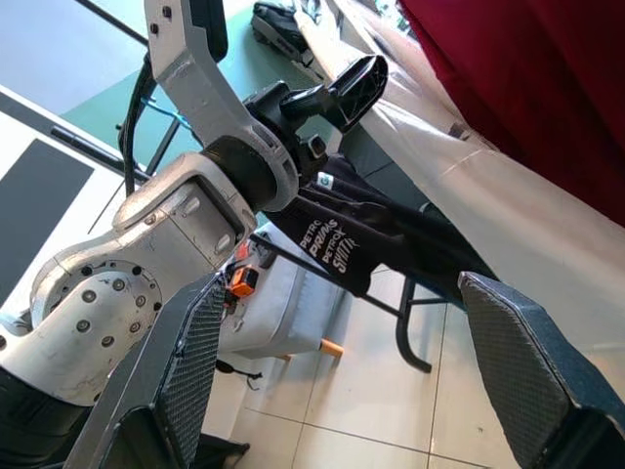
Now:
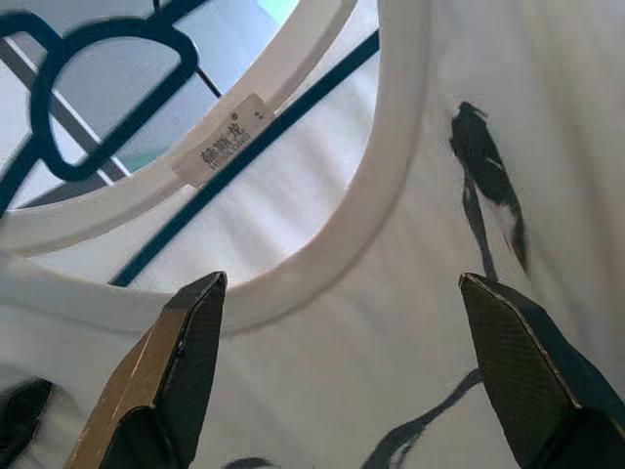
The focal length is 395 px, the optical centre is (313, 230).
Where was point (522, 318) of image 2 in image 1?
on the gripper
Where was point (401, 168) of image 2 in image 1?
out of view
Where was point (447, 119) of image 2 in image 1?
out of view
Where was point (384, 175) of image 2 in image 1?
out of view
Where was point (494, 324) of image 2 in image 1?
on the gripper
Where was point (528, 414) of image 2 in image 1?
on the gripper
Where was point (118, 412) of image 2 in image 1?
on the gripper
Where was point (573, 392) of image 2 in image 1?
on the gripper
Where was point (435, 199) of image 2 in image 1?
out of view
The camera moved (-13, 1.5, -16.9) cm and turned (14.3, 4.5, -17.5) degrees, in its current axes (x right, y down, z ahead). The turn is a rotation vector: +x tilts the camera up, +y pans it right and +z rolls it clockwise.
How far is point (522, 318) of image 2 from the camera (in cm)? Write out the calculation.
Match in image 1: it moves with the camera, so can't triangulate
Depth ~ 8.0 cm
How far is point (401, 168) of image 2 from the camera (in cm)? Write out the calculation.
Match in image 1: out of view, so can't triangulate
Depth ~ 21.7 cm
